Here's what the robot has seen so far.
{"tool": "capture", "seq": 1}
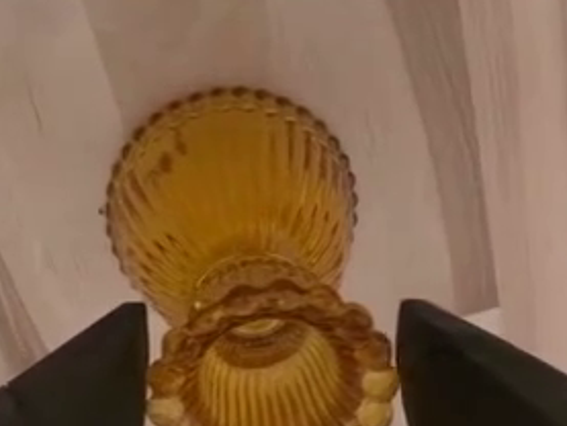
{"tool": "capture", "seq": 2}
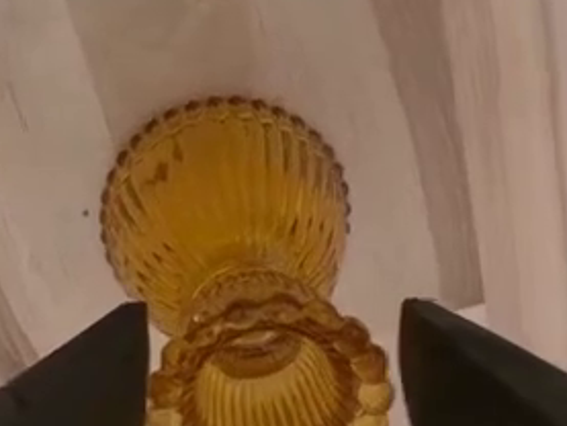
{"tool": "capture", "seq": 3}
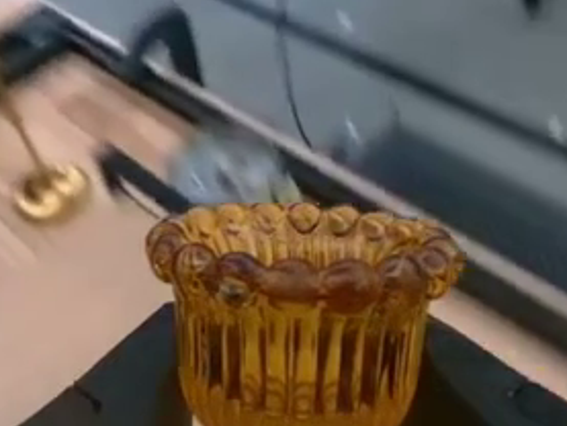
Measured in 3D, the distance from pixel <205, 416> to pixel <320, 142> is 1695 mm.
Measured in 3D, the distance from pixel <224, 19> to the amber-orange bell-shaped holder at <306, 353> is 2207 mm.
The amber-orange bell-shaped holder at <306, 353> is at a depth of 80 mm.
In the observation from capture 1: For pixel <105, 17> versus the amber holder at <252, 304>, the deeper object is pixel <105, 17>.
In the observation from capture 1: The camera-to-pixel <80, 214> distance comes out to 180 mm.
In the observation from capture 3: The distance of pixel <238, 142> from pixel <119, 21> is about 1930 mm.
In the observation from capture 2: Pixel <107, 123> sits 173 mm from the camera.
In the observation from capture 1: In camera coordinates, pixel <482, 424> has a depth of 84 mm.
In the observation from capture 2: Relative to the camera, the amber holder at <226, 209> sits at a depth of 151 mm.
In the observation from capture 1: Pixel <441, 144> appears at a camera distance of 189 mm.
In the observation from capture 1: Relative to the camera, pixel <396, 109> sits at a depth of 184 mm.
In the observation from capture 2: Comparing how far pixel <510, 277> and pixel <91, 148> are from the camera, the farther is pixel <510, 277>.
